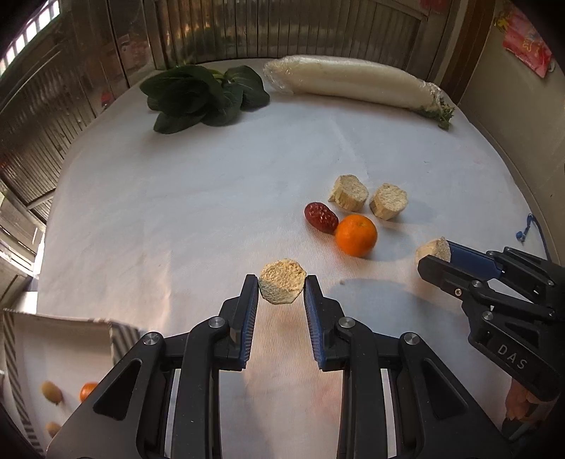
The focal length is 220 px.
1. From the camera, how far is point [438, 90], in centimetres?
~24.6 centimetres
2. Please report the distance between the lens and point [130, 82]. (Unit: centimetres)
~31.2 centimetres
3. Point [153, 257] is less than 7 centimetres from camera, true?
nope
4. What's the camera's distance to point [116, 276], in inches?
~5.7 inches
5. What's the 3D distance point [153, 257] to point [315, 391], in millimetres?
~158 millimetres
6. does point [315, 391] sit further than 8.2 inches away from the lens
nope
